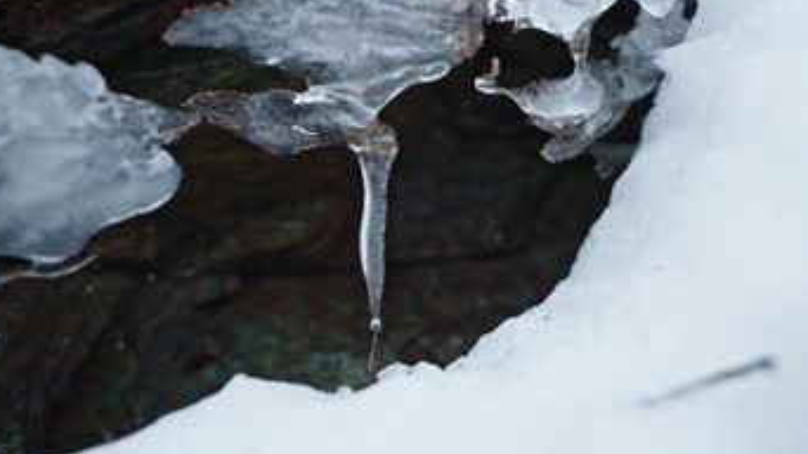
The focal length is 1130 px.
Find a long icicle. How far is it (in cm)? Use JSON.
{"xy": [374, 221], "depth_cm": 47.5}
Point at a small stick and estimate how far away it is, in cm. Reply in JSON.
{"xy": [712, 381], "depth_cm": 38.8}
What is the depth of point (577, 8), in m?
0.478
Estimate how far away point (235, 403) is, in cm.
41.3
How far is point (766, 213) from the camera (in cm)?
41.9
